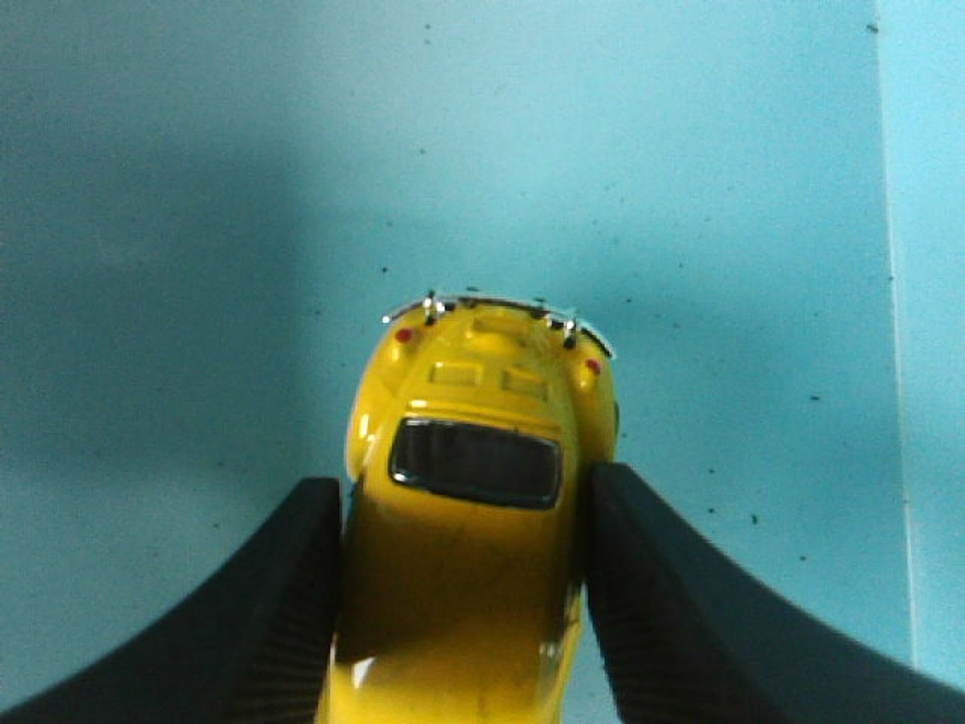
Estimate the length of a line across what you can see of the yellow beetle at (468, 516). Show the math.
Actual span ≈ 3.5 cm
Endpoints: (352, 504), (584, 529)
Span in the image = sqrt((584 - 352)^2 + (529 - 504)^2) = 233 px
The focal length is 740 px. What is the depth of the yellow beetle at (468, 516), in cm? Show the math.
Distance from the camera = focal length * actual span / span in the image = 740 * 3.5 / 233 = 11.1 cm
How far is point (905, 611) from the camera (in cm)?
16.5
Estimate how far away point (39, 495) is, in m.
0.167
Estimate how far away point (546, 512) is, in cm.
10.4
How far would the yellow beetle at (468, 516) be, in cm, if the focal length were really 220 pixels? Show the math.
Distance from the camera = focal length * actual span / span in the image = 220 * 3.5 / 233 = 3.3 cm
